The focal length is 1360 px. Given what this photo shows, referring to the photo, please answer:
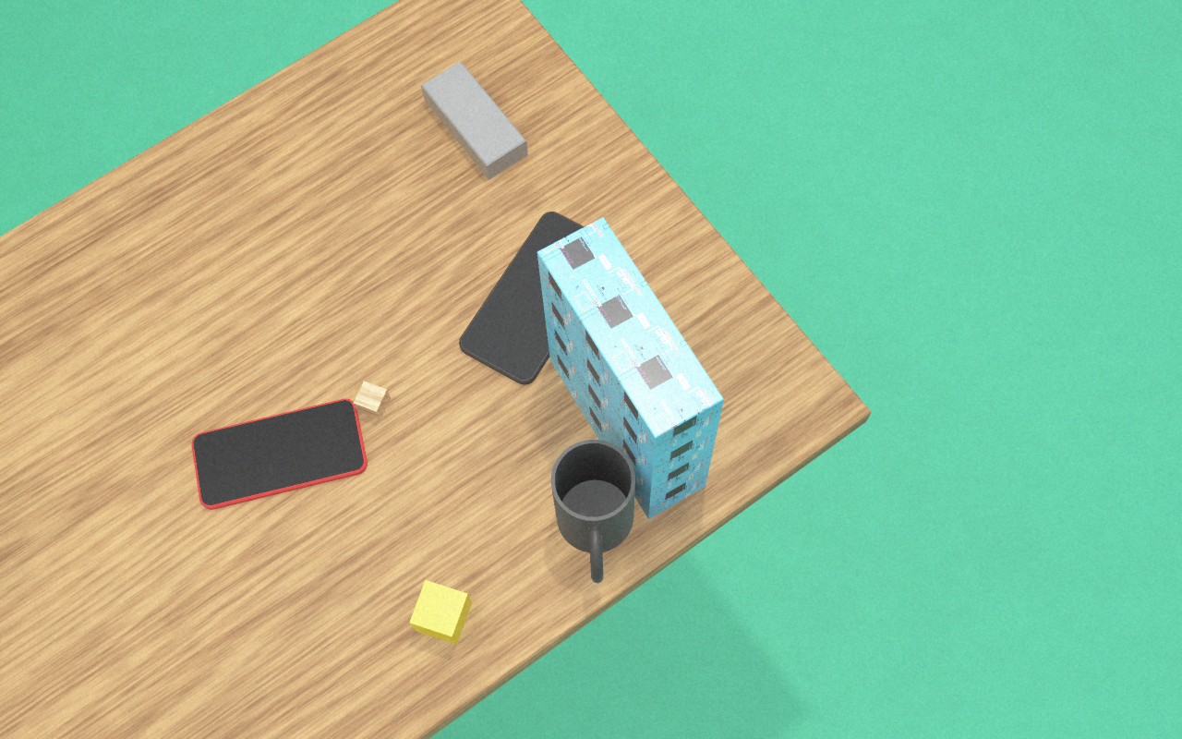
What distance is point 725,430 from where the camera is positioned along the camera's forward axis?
117.9 centimetres

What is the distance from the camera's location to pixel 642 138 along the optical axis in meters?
2.098

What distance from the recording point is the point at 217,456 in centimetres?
117.0

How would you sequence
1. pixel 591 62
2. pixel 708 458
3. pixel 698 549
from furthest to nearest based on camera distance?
1. pixel 591 62
2. pixel 698 549
3. pixel 708 458

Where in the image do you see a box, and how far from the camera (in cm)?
(628, 365), 96.9 cm

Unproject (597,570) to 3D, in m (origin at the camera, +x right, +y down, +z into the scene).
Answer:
(0.005, 0.156, 1.059)

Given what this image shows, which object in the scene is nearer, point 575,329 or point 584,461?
point 575,329

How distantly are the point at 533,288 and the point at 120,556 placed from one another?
0.421m

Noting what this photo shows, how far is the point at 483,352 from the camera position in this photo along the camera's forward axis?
1.201 meters

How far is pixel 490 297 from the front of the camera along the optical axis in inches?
48.02

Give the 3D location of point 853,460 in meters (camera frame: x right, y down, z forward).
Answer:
(0.367, 0.127, 1.903)

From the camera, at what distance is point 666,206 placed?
125.9cm

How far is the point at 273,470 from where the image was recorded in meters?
1.164

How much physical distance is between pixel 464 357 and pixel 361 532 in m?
0.179

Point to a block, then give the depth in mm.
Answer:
(475, 120), 1264 mm

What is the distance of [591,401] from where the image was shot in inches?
43.89

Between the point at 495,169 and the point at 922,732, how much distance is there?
977mm

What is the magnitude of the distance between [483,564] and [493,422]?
0.126m

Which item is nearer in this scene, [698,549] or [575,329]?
[575,329]
